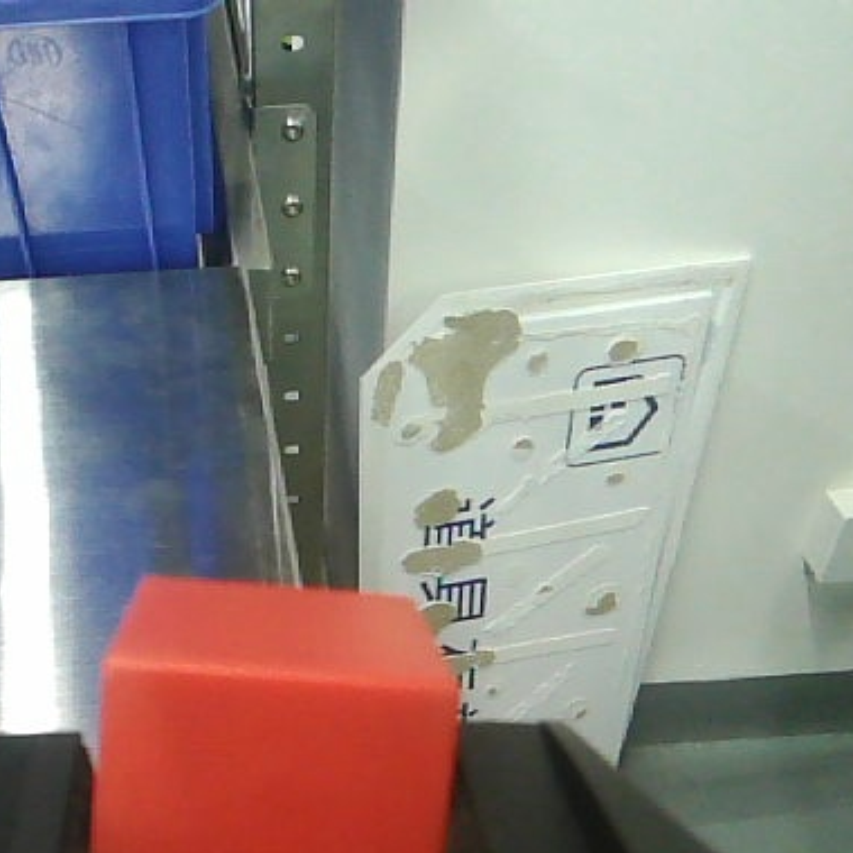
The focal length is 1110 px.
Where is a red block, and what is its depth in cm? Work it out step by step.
Pixel: (274, 786)
Edge pixels: (97, 780), (448, 809)
Apparent size = √((448 − 97)² + (809 − 780)²) = 352 px
Physical size ≈ 3.2 cm
Depth = focal length × physical size / apparent size = 1110 × 3.2 / 352 = 10.1 cm
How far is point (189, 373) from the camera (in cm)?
49.7
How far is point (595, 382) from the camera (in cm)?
90.3
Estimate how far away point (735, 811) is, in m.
1.238
